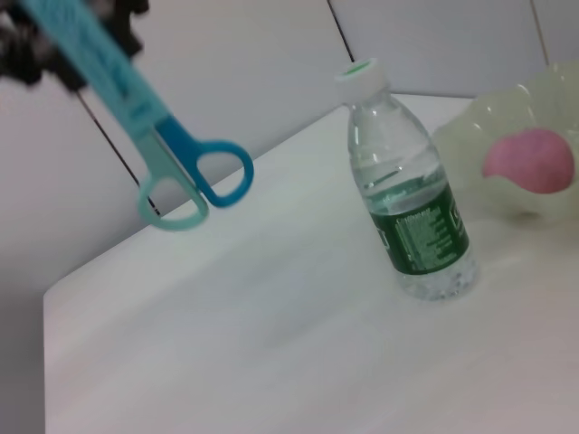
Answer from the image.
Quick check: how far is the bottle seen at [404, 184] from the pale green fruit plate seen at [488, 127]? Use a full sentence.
Measured in 3D, the distance from the bottle seen at [404, 184] to the pale green fruit plate seen at [488, 127] is 22.4cm.

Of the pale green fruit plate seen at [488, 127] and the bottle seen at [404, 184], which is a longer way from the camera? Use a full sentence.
Between the pale green fruit plate seen at [488, 127] and the bottle seen at [404, 184], the object deeper in the scene is the pale green fruit plate.

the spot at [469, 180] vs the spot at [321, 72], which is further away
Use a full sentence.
Comparing the spot at [469, 180] with the spot at [321, 72], the object at greater depth is the spot at [321, 72].

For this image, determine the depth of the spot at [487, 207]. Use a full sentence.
Along the camera's viewing axis, the spot at [487, 207] is 47.2cm out.

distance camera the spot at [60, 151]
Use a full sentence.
The scene depth at the spot at [60, 151] is 79.6cm.

